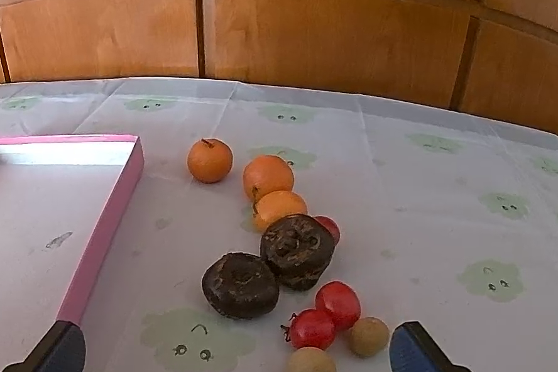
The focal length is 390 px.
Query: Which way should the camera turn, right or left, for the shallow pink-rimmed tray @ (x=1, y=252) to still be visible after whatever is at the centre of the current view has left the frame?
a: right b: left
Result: b: left
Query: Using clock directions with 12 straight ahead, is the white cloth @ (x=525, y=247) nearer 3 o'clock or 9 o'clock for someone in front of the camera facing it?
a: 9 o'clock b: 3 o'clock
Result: a: 9 o'clock
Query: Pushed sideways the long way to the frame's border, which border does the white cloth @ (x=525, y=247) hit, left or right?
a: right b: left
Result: b: left
